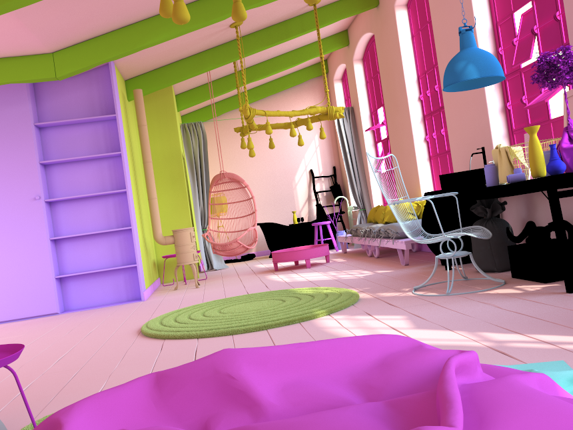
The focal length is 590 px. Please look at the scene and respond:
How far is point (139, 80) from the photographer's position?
862 cm

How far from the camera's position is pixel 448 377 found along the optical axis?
1.09m

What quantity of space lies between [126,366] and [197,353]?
0.45m

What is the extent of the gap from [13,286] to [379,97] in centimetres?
662

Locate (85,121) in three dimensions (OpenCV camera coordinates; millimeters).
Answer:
(-2515, -1178, 7439)

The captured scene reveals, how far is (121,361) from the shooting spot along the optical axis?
3.95 metres

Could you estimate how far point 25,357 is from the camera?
4611mm

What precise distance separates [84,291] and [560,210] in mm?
5714

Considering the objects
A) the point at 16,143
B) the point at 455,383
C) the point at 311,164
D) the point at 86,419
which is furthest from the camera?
the point at 311,164

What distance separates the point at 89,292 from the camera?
24.7 feet

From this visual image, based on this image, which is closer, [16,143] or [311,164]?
[16,143]

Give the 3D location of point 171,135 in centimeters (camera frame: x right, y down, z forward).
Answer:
(-186, -129, 961)

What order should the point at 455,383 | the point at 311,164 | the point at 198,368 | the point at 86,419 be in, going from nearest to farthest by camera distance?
the point at 455,383, the point at 86,419, the point at 198,368, the point at 311,164

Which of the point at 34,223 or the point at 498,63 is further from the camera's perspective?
the point at 34,223

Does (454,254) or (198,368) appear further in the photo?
(454,254)

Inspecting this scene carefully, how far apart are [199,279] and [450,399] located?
342 inches

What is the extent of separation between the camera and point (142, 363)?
3766 mm

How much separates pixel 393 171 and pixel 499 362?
7768 mm

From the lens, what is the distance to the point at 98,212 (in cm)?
755

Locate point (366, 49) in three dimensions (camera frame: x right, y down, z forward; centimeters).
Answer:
(146, -303, 1078)

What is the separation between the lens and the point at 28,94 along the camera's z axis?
285 inches

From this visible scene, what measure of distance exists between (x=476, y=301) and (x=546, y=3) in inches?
115

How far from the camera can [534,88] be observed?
5640 millimetres
